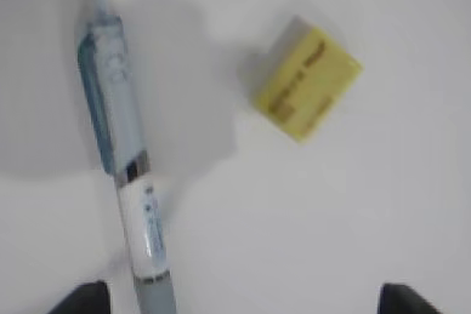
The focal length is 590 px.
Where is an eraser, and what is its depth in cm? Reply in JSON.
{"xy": [317, 70], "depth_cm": 18.2}
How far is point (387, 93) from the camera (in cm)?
19.6
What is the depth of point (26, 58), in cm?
18.5
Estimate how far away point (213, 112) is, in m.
0.193
